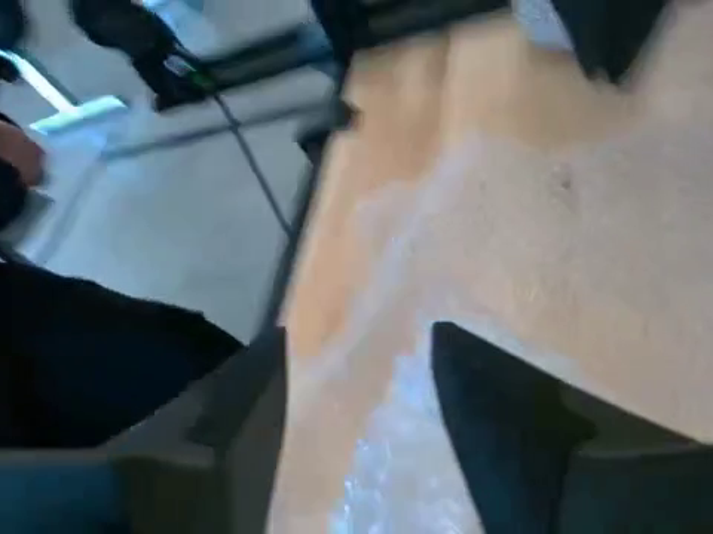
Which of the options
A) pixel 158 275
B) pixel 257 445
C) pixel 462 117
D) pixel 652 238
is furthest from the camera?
pixel 158 275

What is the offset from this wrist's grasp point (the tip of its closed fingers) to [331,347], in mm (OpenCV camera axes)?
(-18, 32, 195)

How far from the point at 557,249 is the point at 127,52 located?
1.658ft

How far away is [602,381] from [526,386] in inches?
7.25

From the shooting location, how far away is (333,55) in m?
0.486

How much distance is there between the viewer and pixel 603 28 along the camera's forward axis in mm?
183

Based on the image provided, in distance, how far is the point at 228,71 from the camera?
1.773 ft

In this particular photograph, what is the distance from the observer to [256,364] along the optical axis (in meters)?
0.083

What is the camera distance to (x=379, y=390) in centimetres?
27.5

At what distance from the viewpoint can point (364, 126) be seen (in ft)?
1.379

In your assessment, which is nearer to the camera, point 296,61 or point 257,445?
point 257,445

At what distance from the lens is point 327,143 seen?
43.0cm

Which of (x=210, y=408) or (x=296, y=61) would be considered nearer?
(x=210, y=408)

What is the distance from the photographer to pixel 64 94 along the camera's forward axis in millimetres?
2729

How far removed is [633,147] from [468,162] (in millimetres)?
99

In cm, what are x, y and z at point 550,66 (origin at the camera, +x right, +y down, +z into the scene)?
(14.4, -15.0, 37.0)

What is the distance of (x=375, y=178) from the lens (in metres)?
0.379

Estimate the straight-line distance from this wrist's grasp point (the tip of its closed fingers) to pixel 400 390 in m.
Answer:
0.170

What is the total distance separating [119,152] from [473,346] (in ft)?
8.671

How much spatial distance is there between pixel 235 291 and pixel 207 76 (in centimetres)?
100.4

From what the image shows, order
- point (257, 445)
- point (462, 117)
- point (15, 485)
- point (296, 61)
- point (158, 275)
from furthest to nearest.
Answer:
point (158, 275) → point (296, 61) → point (462, 117) → point (257, 445) → point (15, 485)

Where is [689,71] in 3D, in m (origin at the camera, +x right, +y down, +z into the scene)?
(0.208, -0.122, 0.316)

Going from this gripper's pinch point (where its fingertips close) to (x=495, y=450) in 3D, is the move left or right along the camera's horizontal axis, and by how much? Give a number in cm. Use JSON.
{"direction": "right", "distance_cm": 2.0}

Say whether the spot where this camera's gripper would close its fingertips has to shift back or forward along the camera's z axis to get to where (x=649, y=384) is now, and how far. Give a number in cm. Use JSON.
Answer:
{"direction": "forward", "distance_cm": 11.7}

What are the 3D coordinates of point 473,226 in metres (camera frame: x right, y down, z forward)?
(0.074, -0.026, 0.316)

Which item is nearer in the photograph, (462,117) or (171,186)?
(462,117)

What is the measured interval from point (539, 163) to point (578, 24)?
0.433ft
